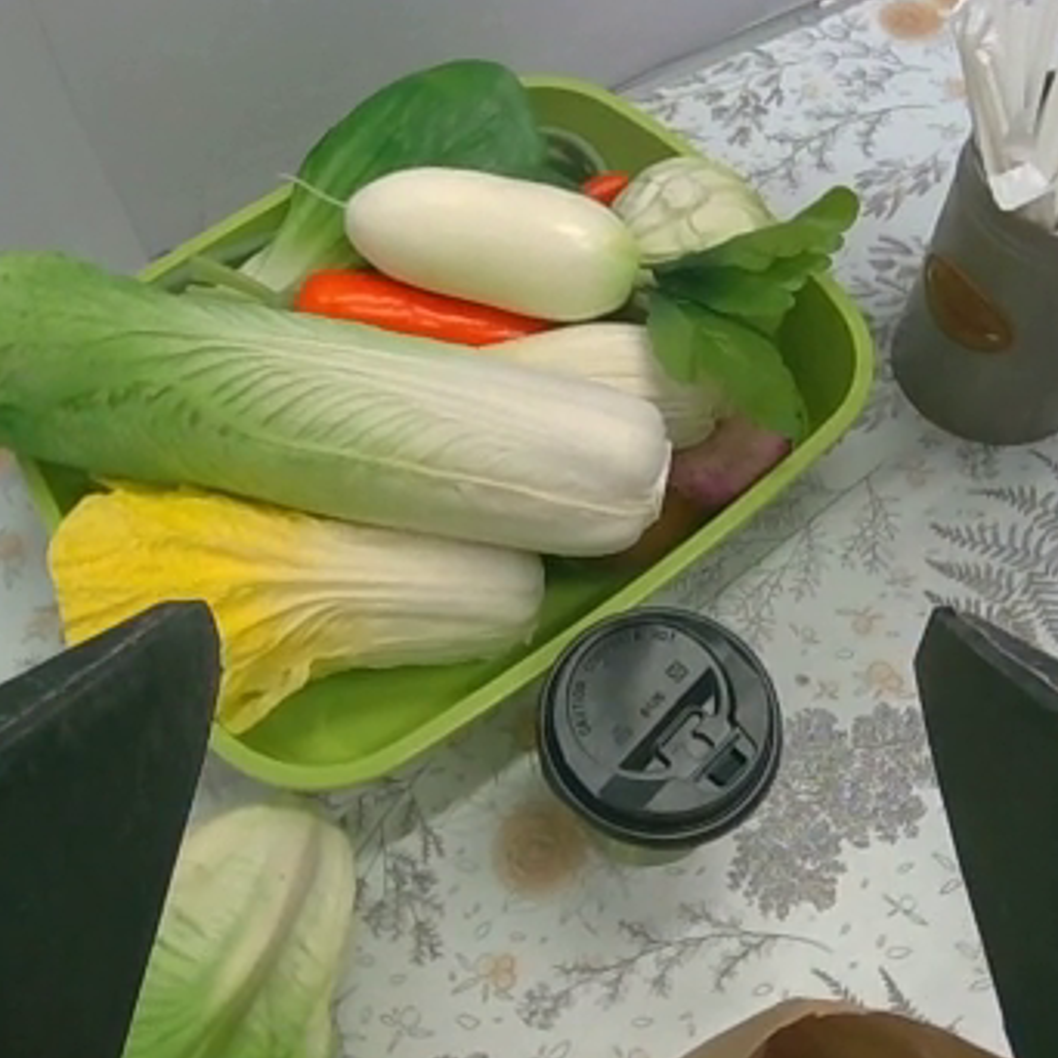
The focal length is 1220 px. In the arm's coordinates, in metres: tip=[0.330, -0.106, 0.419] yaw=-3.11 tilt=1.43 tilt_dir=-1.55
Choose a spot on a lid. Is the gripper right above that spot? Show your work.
Lid: at (660, 719)
Where the gripper would land: (564, 1050)
Gap right in the picture ~ 0.034 m
Gap up in the picture ~ 0.096 m
Picture right, in the arm's axes = (cos(yaw), sin(yaw)) = (cos(-3.11), sin(-3.11)) = (-1.000, -0.032)
Picture up, in the arm's axes = (-sin(yaw), cos(yaw)) = (0.032, -1.000)
Move = gap right * picture right + gap up * picture up = 0.034 * (-1.000, -0.032) + 0.096 * (0.032, -1.000) = (-0.031, -0.097) m
Goal = tip + move = (0.330, -0.106) + (-0.031, -0.097) = (0.299, -0.203) m
Length of the move = sqrt((-0.031)**2 + (-0.097)**2) = 0.102 m
Lined up (within 0.02 m)? 0.102 >= 0.02, so no
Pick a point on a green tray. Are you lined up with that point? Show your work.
Green tray: at (360, 725)
Where the gripper would land: (564, 1050)
Gap right in the picture ~ -0.091 m
Gap up in the picture ~ 0.130 m
Picture right, in the arm's axes = (cos(yaw), sin(yaw)) = (cos(-3.11), sin(-3.11)) = (-1.000, -0.032)
Picture up, in the arm's axes = (-sin(yaw), cos(yaw)) = (0.032, -1.000)
Move = gap right * picture right + gap up * picture up = -0.091 * (-1.000, -0.032) + 0.130 * (0.032, -1.000) = (0.095, -0.127) m
Goal = tip + move = (0.330, -0.106) + (0.095, -0.127) = (0.425, -0.233) m
Length of the move = sqrt(0.095**2 + (-0.127)**2) = 0.159 m
Lined up (within 0.02 m)? 0.159 >= 0.02, so no
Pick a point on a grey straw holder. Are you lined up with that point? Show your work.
Grey straw holder: at (1019, 310)
Where the gripper would land: (564, 1050)
Gap right in the picture ~ 0.201 m
Gap up in the picture ~ 0.289 m
Picture right, in the arm's axes = (cos(yaw), sin(yaw)) = (cos(-3.11), sin(-3.11)) = (-1.000, -0.032)
Picture up, in the arm's axes = (-sin(yaw), cos(yaw)) = (0.032, -1.000)
Move = gap right * picture right + gap up * picture up = 0.201 * (-1.000, -0.032) + 0.289 * (0.032, -1.000) = (-0.192, -0.295) m
Goal = tip + move = (0.330, -0.106) + (-0.192, -0.295) = (0.138, -0.401) m
Length of the move = sqrt((-0.192)**2 + (-0.295)**2) = 0.352 m
Lined up (within 0.02 m)? 0.352 >= 0.02, so no
